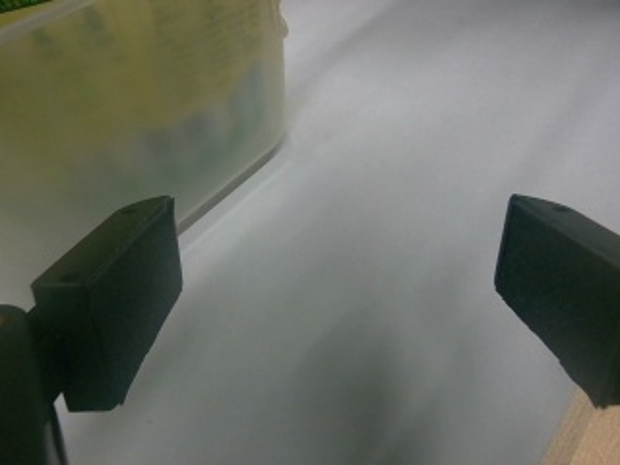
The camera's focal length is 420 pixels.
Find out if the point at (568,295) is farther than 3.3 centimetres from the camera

yep

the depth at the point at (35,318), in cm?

about 7.1 centimetres

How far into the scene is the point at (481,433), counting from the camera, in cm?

about 11.7 centimetres

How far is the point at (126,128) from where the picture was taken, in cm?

about 12.4 centimetres

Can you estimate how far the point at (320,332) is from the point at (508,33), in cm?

about 21.1 centimetres

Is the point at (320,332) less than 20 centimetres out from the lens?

yep

